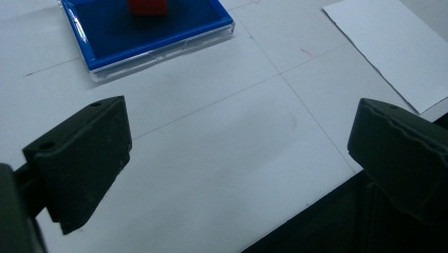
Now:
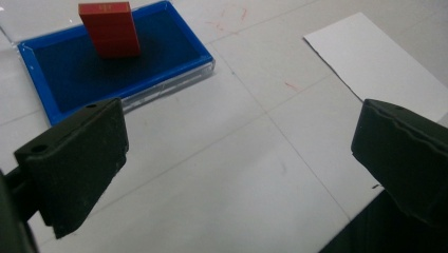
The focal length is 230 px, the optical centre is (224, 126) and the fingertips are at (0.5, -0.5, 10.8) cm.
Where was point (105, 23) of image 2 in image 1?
out of view
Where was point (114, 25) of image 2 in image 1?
out of view
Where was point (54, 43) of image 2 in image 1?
[92, 1]
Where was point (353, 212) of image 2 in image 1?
[359, 167]
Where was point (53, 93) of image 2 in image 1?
[90, 42]
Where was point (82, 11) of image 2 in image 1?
out of view
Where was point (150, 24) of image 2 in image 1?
out of view
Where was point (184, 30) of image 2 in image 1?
out of view
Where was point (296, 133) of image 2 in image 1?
[308, 93]
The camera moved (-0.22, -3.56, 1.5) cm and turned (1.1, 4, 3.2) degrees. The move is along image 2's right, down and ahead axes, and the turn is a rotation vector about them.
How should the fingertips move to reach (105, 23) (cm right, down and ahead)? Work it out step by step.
Same point in image 1: out of view, so can't triangulate
Depth by eye: about 16.1 cm
Right of the camera = (x - centre x) * depth / focal length = (105 - 224) * 16.1 / 230 = -8.3 cm
Down from the camera = (y - centre y) * depth / focal length = (23 - 126) * 16.1 / 230 = -7.2 cm
Offset = (right, down, depth) - fingertips = (-8.3, -7.2, 16.1) - (0.5, -0.5, 10.8) = (-8.8, -6.7, 5.3) cm
Between the fingers? no
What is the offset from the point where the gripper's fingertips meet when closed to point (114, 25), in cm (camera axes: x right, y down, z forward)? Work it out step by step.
Same point in image 1: out of view, so can't triangulate
Depth by eye: about 16.4 cm
Right of the camera = (x - centre x) * depth / focal length = (114 - 224) * 16.4 / 230 = -7.8 cm
Down from the camera = (y - centre y) * depth / focal length = (25 - 126) * 16.4 / 230 = -7.2 cm
Offset = (right, down, depth) - fingertips = (-7.8, -7.2, 16.4) - (0.5, -0.5, 10.8) = (-8.3, -6.7, 5.6) cm
Between the fingers? no
